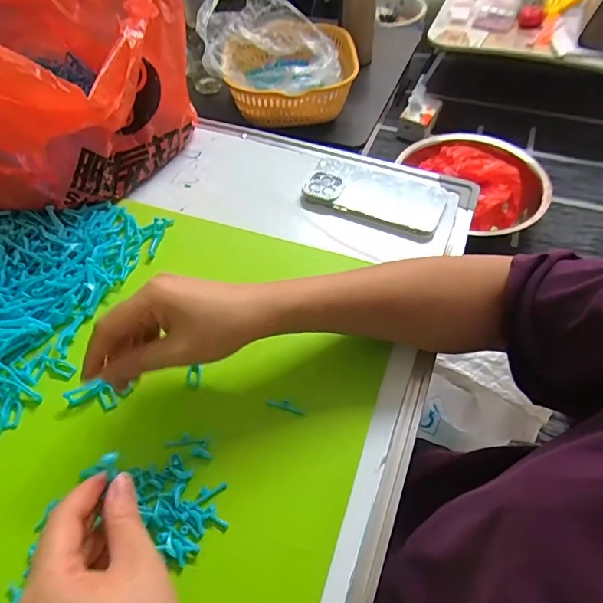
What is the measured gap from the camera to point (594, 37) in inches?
51.11

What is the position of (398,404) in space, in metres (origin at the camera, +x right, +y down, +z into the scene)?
(0.083, 0.088, 0.383)

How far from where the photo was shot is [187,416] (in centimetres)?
37.3

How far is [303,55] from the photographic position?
31.22 inches

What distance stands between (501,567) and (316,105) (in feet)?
2.168

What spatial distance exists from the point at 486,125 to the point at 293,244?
4.087ft

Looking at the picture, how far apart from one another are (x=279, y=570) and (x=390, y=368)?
0.598 feet

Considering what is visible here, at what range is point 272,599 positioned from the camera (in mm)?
306

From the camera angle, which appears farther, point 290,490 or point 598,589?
point 290,490

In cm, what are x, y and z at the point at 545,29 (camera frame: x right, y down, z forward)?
(66.8, -74.4, 125.8)

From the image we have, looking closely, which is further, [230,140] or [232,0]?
[232,0]

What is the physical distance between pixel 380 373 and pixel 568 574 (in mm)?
204

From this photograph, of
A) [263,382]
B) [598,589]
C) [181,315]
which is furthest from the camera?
[263,382]

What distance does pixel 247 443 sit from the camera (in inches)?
14.32

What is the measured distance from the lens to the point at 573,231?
115.1 centimetres

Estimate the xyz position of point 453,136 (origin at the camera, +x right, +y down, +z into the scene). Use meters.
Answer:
(0.399, -0.433, 1.195)

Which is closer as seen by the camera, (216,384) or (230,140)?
(216,384)

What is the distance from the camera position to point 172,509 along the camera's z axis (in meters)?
0.324

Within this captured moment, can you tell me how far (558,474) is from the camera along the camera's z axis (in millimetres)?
247

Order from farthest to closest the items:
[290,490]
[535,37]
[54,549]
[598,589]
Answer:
[535,37] → [290,490] → [54,549] → [598,589]

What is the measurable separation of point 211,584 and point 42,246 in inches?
14.02

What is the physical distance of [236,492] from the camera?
0.342m

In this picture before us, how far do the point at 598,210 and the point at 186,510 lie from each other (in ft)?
4.142
